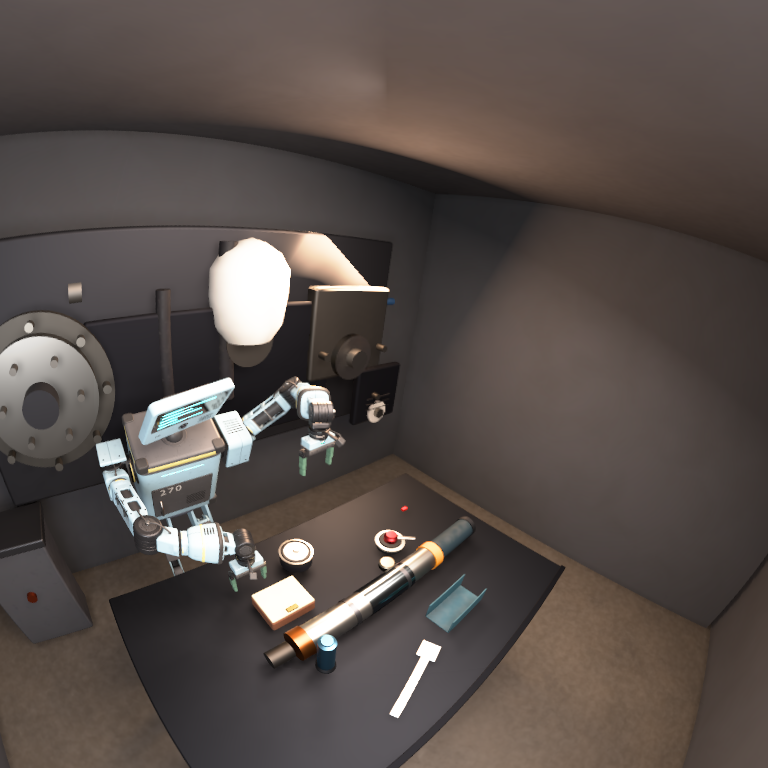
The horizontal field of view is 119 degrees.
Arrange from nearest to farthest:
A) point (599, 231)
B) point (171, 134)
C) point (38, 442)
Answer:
point (38, 442) → point (171, 134) → point (599, 231)

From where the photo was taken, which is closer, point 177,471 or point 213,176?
point 177,471

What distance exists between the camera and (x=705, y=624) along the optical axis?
5.272 feet

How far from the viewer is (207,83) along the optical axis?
0.80 m

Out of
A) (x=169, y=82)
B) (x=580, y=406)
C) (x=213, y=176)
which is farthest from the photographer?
(x=580, y=406)

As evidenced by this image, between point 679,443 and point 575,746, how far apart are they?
74.82 inches

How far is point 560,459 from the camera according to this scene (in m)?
2.45

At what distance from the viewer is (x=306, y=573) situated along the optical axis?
1.27 meters

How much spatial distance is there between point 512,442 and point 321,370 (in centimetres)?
157.0

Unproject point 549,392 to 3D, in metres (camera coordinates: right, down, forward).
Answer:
(1.174, 0.060, 2.440)

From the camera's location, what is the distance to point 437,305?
9.814 ft

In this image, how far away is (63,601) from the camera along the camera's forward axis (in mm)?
1148

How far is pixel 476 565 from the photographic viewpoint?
1409mm

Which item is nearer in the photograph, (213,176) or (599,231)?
(213,176)

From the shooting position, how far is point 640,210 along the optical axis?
1.51 meters

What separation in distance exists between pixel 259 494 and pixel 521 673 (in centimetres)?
216.0

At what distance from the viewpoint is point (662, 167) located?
0.86 meters

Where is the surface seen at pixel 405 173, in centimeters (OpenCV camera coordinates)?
(14.1, -137.7, 214.5)

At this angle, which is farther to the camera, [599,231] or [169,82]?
[599,231]

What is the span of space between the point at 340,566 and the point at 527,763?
4.781ft

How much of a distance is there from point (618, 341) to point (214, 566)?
8.230 feet

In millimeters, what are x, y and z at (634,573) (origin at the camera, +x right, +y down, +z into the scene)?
(1884, 1425, 2071)

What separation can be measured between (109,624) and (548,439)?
3137 millimetres
